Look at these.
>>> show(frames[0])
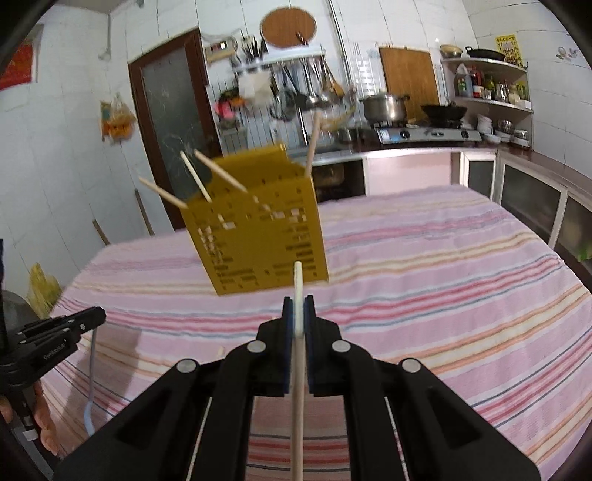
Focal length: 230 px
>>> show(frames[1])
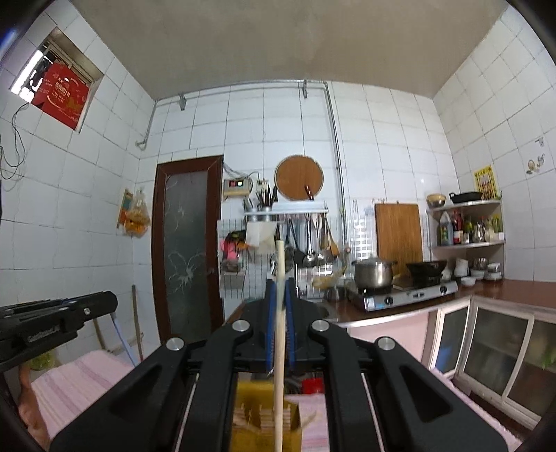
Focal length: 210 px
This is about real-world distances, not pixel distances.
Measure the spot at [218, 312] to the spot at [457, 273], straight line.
79.6 inches
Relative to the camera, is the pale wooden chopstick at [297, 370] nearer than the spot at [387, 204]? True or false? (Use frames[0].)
true
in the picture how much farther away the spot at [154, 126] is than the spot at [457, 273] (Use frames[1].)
16.7 inches
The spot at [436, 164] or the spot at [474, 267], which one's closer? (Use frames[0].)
the spot at [474, 267]
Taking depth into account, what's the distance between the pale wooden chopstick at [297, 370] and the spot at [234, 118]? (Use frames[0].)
60.6 inches
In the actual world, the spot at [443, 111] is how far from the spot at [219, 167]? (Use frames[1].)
96.1 inches
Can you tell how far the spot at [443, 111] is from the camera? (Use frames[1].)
61.3 inches
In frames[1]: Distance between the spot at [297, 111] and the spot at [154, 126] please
56.1 inches
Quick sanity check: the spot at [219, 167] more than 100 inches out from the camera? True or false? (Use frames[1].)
false
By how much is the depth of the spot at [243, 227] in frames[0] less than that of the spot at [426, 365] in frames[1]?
26.0 inches
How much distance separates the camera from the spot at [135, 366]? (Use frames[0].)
7.7 inches
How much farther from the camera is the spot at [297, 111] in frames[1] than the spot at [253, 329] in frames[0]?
57.5 inches
